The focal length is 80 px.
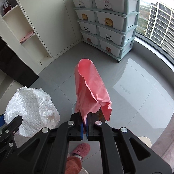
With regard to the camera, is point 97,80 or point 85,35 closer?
point 97,80

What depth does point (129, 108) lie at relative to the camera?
69.3 centimetres

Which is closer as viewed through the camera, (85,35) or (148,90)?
(148,90)

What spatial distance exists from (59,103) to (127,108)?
2.204 feet

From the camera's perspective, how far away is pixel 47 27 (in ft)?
2.223

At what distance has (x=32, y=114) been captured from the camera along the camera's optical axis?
115 millimetres

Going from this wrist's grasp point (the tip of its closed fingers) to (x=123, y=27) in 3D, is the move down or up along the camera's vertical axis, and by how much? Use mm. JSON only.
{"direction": "up", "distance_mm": 530}

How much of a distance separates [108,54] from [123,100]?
23.90 inches

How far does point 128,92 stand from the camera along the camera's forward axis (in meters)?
0.756

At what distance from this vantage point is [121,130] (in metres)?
0.067

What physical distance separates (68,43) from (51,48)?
0.261 meters

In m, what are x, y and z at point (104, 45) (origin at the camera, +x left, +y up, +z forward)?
(-0.208, 0.485, 0.865)

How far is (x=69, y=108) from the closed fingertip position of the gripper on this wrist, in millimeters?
692

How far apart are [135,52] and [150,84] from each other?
0.506 metres

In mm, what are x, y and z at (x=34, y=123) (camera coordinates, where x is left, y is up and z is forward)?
(88, -62, 108)

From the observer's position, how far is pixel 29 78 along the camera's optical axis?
0.900m

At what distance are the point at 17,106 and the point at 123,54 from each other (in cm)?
103.6

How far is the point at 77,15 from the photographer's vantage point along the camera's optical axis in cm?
72.9

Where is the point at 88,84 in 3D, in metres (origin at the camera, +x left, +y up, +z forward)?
(-0.002, 0.003, 0.116)

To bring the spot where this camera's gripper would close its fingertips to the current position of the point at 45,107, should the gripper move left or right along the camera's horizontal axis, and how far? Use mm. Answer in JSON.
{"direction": "left", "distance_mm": 67}

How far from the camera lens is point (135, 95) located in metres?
0.729

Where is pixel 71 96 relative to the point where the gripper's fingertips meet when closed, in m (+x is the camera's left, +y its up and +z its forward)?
(0.156, -0.059, 0.699)

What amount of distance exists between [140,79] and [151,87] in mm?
172

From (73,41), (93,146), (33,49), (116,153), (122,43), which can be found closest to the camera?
(116,153)

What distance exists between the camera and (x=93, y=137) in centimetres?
6.6

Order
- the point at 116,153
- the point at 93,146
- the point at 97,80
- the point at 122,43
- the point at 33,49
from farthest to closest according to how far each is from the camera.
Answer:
the point at 33,49 > the point at 122,43 > the point at 93,146 > the point at 97,80 > the point at 116,153
